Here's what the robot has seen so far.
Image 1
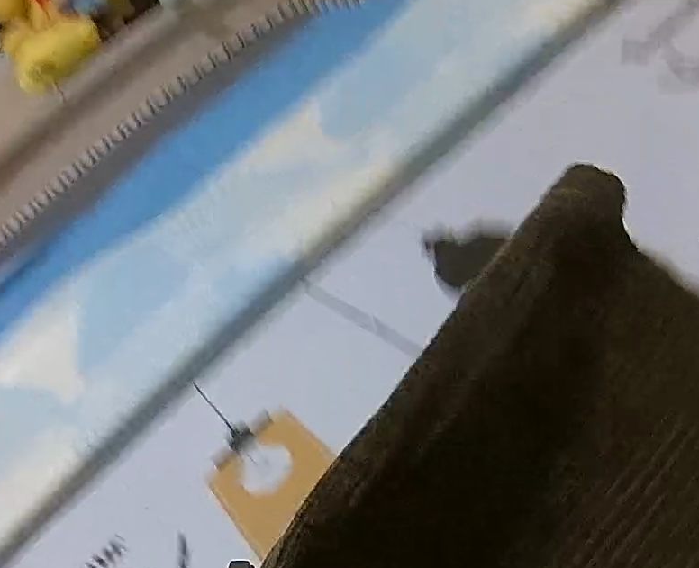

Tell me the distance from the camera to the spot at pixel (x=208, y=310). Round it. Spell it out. Forty-seven centimetres
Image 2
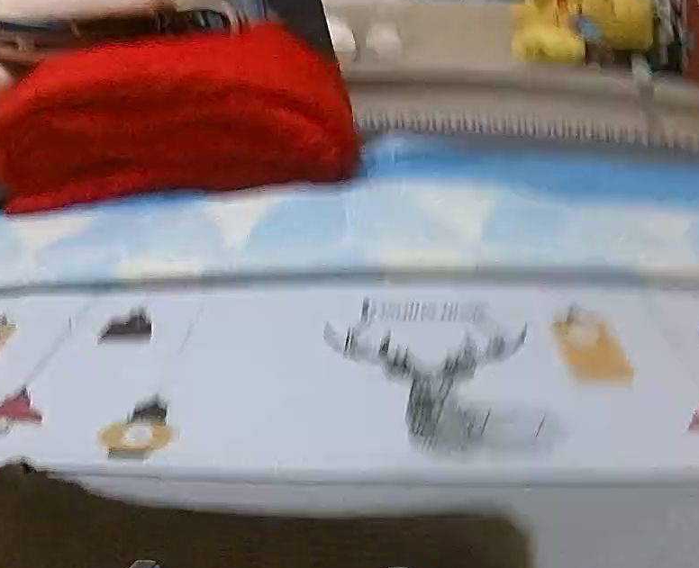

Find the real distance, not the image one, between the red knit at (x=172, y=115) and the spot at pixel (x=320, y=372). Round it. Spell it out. Fifty-four centimetres
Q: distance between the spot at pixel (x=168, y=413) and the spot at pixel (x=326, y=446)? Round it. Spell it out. Fourteen centimetres
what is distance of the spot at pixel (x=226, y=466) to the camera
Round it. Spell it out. Forty-five centimetres
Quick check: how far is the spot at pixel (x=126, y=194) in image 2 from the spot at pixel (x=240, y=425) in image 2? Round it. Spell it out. Sixty-two centimetres
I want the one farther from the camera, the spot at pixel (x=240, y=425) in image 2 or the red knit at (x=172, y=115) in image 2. The red knit at (x=172, y=115) in image 2
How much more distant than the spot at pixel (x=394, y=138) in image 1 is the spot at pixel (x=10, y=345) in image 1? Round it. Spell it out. Nine centimetres
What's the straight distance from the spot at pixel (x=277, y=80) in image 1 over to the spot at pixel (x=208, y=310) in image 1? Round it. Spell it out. Forty-six centimetres
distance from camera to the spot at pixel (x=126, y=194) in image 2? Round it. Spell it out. One hundred one centimetres
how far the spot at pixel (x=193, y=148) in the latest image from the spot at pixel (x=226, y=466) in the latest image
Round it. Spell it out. Sixty-three centimetres
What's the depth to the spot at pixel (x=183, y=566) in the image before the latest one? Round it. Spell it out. Thirty centimetres
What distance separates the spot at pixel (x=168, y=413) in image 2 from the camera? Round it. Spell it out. Fifty-two centimetres
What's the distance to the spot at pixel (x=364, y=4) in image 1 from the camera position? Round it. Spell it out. Ninety-three centimetres
